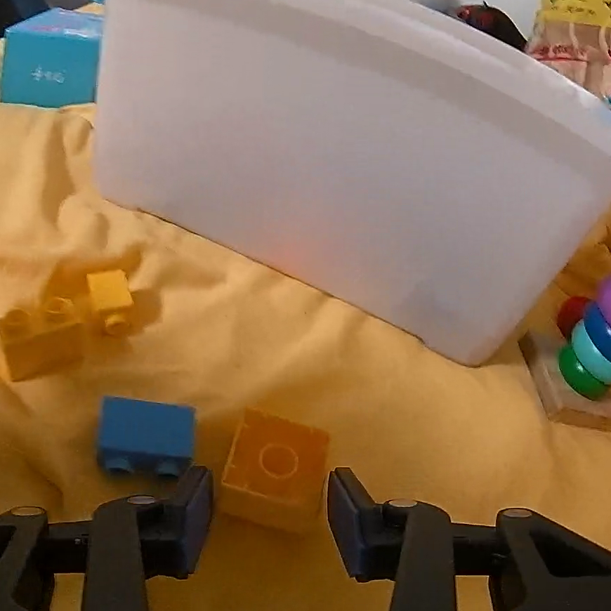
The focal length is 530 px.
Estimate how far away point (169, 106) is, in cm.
20.8
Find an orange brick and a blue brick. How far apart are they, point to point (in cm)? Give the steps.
Orange brick: at (275, 468), depth ≈ 15.5 cm
Blue brick: at (147, 435), depth ≈ 15.6 cm
Difference in the image plane ≈ 4.0 cm
Depth difference = 15.6 - 15.5 = 0.1 cm
Straight-line distance = √(difference in the image plane² + depth difference²) = √(4.0² + 0.1²) = 4.0 cm
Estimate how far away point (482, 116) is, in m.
0.163
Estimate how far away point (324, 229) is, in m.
0.223
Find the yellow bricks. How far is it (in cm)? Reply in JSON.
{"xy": [64, 324], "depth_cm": 17.3}
